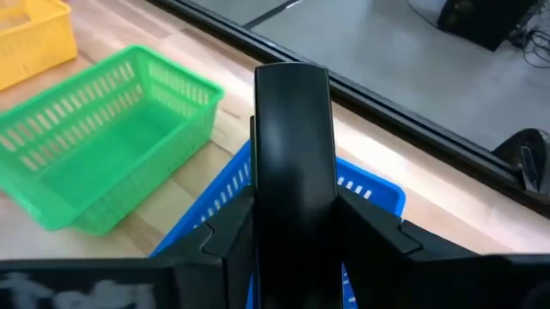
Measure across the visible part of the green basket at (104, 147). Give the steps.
Actual size ≈ 15.6 cm
Edge pixels: (19, 204), (173, 62)
Size in pixels = √((173 − 19)² + (204 − 62)²) = 209 px
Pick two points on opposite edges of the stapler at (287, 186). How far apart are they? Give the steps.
Actual size ≈ 2.7 cm
Edge pixels: (255, 188), (336, 184)
Size in pixels = √((336 − 255)² + (188 − 184)²) = 81 px
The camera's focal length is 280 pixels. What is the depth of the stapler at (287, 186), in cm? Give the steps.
Distance from the camera = focal length × actual size / size in pixels = 280 × 2.7 / 81 = 9.3 cm
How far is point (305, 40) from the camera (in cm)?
175.2
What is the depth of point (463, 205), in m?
0.258
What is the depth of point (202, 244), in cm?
6.4
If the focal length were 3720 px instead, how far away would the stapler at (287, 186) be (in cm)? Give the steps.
Distance from the camera = focal length × actual size / size in pixels = 3720 × 2.7 / 81 = 124.0 cm
